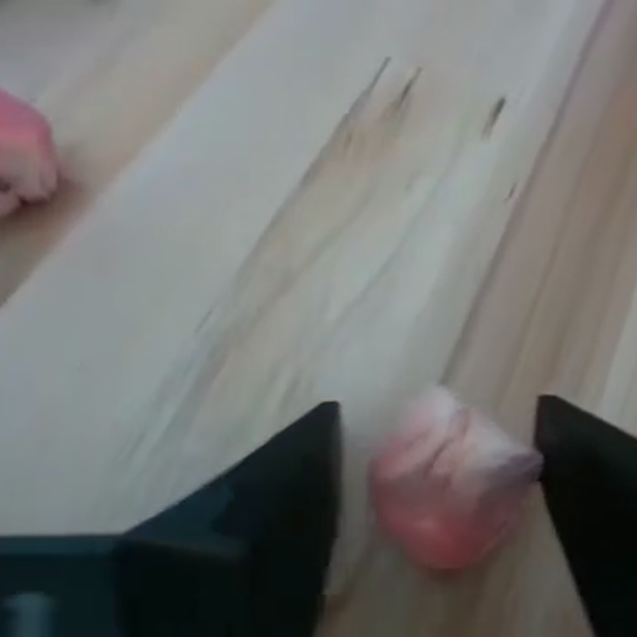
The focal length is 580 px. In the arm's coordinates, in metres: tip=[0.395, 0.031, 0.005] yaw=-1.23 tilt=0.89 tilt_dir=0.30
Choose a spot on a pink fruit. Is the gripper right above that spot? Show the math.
Pink fruit: pixel (441, 476)
Spot straight below the gripper: (435, 424)
Gap right in the image: about -0.002 m
Gap up in the image: about -0.013 m
Image right, in the arm's axes = (cos(yaw), sin(yaw)) = (cos(-1.23), sin(-1.23)) = (0.334, -0.942)
Image up, in the arm's axes = (-sin(yaw), cos(yaw)) = (0.942, 0.334)
Move = gap right * image right + gap up * image up = -0.002 * (0.334, -0.942) + (-0.013) * (0.942, 0.334) = (-0.013, -0.002) m
Target = tip + move = (0.395, 0.031) + (-0.013, -0.002) = (0.382, 0.029) m
Length of the move = sqrt((-0.013)^2 + (-0.002)^2) = 0.013 m
Lined up (within 0.02 m)? 0.013 < 0.02, so yes
